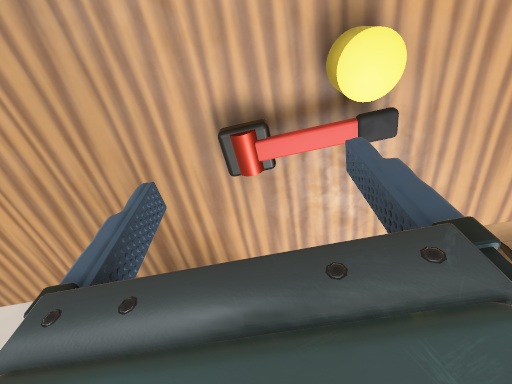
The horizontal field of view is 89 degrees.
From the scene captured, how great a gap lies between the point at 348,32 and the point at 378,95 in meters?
0.080

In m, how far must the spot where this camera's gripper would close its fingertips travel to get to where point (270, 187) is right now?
0.284

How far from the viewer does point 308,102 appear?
0.360 m

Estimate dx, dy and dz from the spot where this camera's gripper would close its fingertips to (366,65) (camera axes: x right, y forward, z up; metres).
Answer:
(0.124, 0.129, 0.128)

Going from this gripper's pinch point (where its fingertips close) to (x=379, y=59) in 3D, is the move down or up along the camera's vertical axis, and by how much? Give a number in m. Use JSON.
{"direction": "up", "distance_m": 0.133}

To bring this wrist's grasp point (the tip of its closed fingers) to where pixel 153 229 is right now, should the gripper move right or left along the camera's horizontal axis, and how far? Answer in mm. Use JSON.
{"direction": "left", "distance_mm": 52}

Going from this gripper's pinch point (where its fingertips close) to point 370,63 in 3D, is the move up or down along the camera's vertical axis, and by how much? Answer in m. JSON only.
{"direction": "up", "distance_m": 0.130}

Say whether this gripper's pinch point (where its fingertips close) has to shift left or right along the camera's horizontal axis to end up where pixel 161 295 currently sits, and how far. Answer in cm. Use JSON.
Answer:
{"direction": "left", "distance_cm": 1.9}

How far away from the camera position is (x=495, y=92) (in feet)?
1.173

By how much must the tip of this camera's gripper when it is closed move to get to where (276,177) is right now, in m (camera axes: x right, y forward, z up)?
(0.037, 0.272, 0.014)

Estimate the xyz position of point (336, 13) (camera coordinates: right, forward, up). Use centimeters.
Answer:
(9.5, 30.5, 21.0)

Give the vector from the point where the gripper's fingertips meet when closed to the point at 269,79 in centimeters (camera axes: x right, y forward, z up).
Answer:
(2.1, 19.1, 13.9)

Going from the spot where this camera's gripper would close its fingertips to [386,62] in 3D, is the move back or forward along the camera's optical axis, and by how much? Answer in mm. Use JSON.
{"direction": "forward", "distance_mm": 128}

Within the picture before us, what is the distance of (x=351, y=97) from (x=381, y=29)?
0.229 ft

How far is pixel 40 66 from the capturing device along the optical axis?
1.082 feet

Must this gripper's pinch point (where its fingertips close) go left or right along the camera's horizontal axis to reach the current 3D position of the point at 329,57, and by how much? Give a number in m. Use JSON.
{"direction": "right", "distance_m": 0.093}

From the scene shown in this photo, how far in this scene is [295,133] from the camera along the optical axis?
33.4 cm

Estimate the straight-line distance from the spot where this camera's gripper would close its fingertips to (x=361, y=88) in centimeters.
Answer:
21.7

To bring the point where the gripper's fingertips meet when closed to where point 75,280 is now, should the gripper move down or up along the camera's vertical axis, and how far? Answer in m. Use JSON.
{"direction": "down", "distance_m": 0.041}

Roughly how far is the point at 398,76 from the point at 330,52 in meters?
0.084
